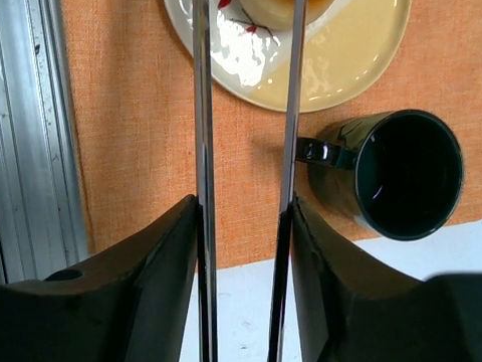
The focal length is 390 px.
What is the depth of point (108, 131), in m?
0.270
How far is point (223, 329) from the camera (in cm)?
32.7
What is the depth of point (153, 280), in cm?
8.3
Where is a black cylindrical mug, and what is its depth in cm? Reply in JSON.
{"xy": [397, 173], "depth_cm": 33.2}
